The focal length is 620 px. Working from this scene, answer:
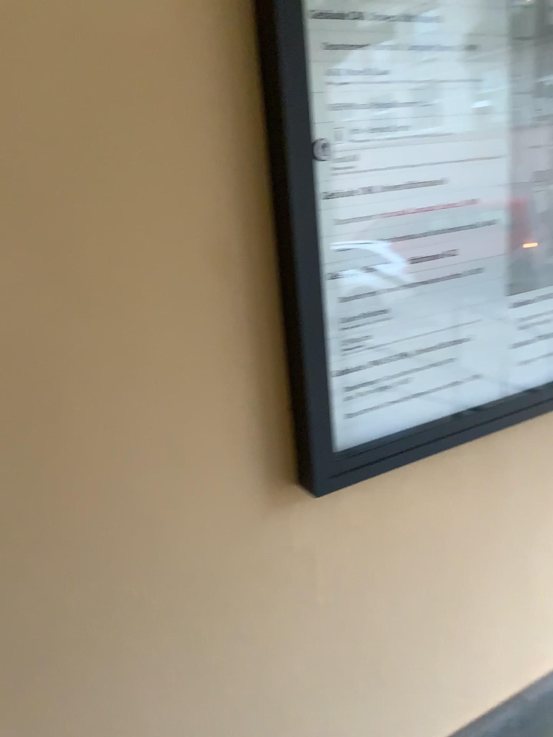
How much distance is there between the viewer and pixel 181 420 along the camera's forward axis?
3.13 feet

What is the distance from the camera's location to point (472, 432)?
1.21 metres

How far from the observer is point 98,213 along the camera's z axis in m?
0.83

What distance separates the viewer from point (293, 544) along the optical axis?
1.12 m

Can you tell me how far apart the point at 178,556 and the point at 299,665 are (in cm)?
39

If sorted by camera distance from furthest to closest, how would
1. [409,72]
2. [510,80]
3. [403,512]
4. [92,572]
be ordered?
[403,512] > [510,80] > [409,72] > [92,572]

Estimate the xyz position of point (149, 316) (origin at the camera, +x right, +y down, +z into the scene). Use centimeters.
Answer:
(-18, -6, 89)

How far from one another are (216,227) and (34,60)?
1.02ft

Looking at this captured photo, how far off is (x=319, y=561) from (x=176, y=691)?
333mm

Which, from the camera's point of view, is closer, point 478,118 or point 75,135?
point 75,135

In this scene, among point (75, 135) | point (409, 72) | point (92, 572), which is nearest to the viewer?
point (75, 135)

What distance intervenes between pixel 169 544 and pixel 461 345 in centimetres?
64

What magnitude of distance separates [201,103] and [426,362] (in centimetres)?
59

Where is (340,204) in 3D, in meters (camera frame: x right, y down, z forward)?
(0.10, -0.25, 0.98)

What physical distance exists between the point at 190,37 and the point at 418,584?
113 cm

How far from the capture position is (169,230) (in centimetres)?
88

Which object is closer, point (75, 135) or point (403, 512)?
point (75, 135)

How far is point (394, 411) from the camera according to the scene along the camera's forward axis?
114 centimetres

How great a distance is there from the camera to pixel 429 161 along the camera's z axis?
1043 mm

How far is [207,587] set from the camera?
1.04 metres

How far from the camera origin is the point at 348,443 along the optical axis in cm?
110

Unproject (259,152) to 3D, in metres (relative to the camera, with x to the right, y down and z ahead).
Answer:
(-0.02, -0.31, 0.92)

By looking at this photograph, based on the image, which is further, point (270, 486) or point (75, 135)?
point (270, 486)
